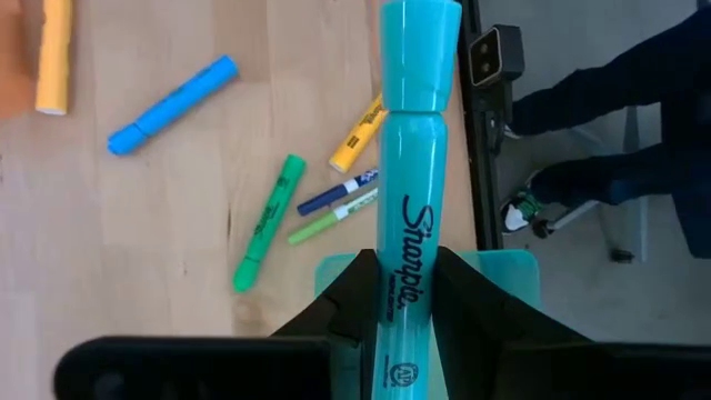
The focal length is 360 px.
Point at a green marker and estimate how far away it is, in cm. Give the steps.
Position in the image: (294, 165)
Opposite edges: (238, 292), (298, 158)
Span in pixels = √((298 − 238)² + (292 − 158)²) = 147 px
Physical span ≈ 12.2 cm
Depth = focal length × physical span / span in pixels = 360 × 12.2 / 147 = 29.9 cm
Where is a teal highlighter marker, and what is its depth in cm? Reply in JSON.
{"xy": [418, 21], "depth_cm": 7.5}
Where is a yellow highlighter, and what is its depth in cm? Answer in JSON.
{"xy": [50, 103], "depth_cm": 27.0}
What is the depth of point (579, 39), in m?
1.313
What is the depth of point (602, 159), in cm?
96.3
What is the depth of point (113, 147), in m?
0.280
